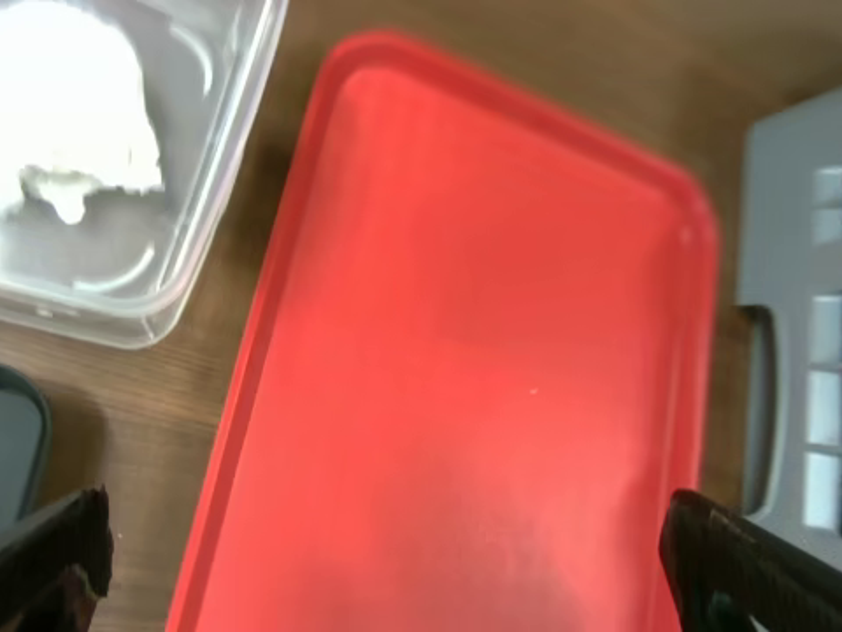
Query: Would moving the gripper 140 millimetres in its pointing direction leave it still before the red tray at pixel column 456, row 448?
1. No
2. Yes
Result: 2. Yes
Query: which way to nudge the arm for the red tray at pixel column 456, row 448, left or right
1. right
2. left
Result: 1. right
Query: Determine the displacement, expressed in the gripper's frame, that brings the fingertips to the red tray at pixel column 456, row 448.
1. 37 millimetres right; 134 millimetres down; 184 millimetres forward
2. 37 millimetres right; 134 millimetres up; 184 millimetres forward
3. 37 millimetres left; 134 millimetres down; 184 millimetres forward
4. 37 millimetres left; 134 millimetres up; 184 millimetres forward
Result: 1. 37 millimetres right; 134 millimetres down; 184 millimetres forward
